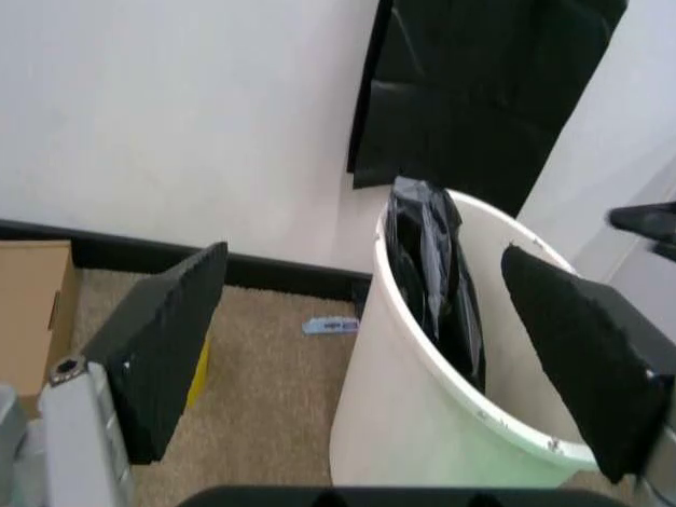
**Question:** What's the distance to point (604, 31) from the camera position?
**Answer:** approximately 44.9 cm

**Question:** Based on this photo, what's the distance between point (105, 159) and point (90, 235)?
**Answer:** approximately 10.7 cm

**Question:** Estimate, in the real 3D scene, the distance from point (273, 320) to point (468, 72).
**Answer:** approximately 40.7 cm

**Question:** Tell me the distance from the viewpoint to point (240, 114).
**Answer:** approximately 47.4 cm

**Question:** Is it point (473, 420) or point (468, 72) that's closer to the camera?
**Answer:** point (473, 420)

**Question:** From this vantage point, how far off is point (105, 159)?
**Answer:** approximately 47.2 cm

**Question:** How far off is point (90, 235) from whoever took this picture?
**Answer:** approximately 52.1 cm

